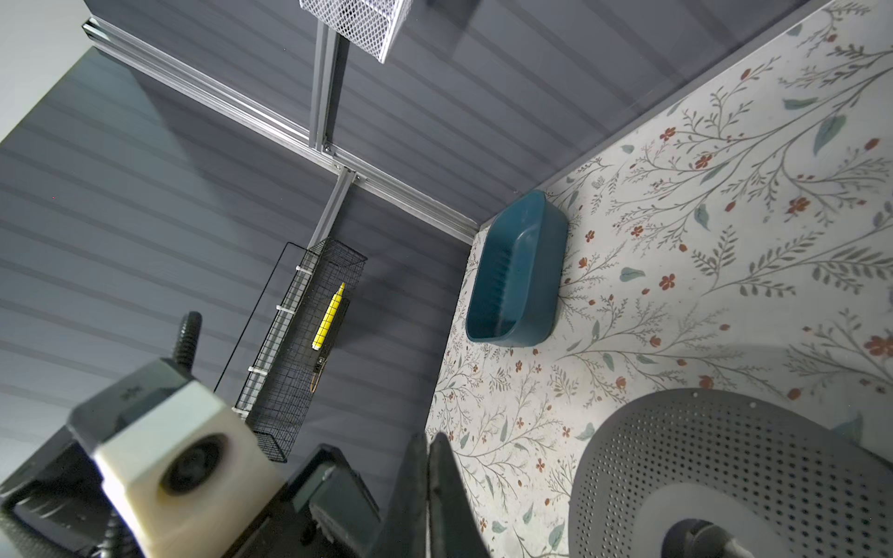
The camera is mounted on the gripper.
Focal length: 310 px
1. From end to end, how long is the teal bin in centimeters? Just the number.
25.0
2. How far from the camera would you say the teal bin is in centimeters? Just the number.
57.3
